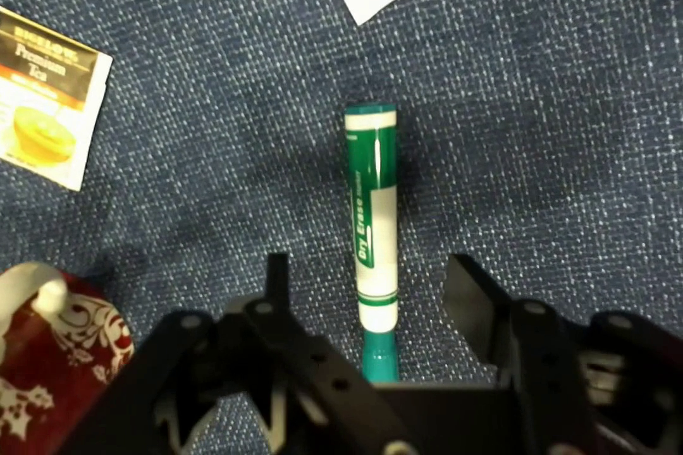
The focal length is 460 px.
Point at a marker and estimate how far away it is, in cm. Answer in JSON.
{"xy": [369, 117], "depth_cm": 17.1}
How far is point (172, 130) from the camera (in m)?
0.200
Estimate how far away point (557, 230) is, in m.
0.192
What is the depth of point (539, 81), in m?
0.174
